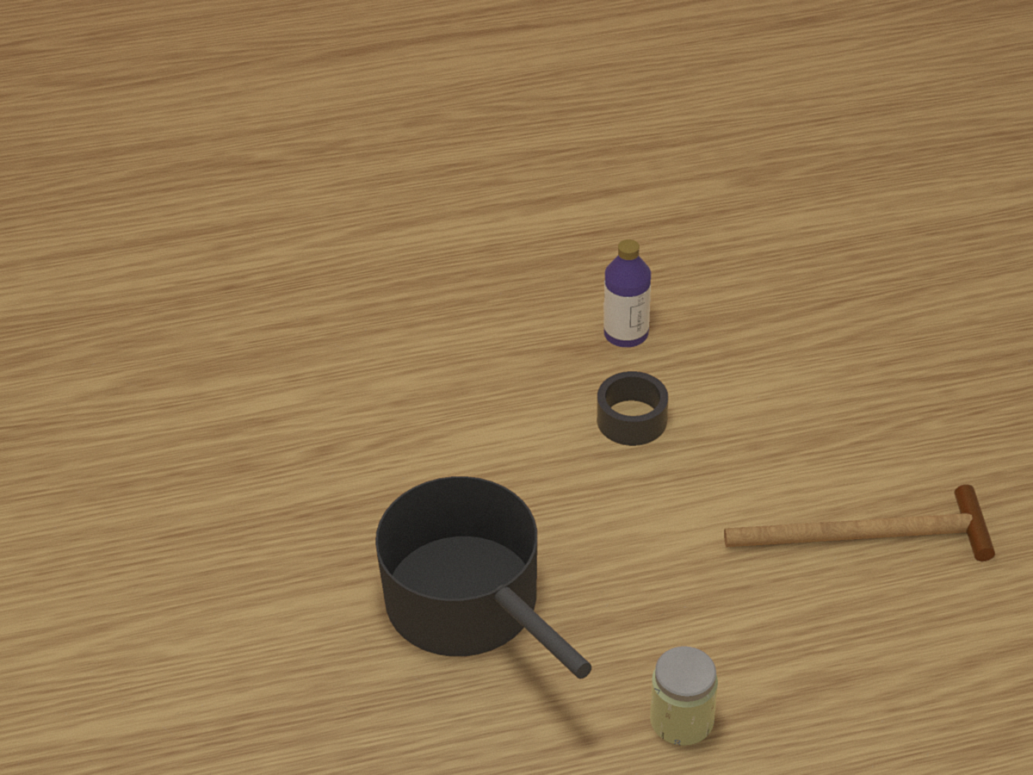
How far from the camera would you say pixel 364,216 is? 2.75 m.
Looking at this photo, what's the depth of the hammer at pixel 878,528? 2.24 m.
Looking at this photo, would you say pixel 201,313 is nearer to the camera than the pot at pixel 464,561? Write 1 for yes and 0 for no. 0
depth from camera for the bottle at pixel 627,297 2.46 m.
Estimate the real-world distance between the hammer at pixel 878,528 and pixel 201,313. 1.05 m.
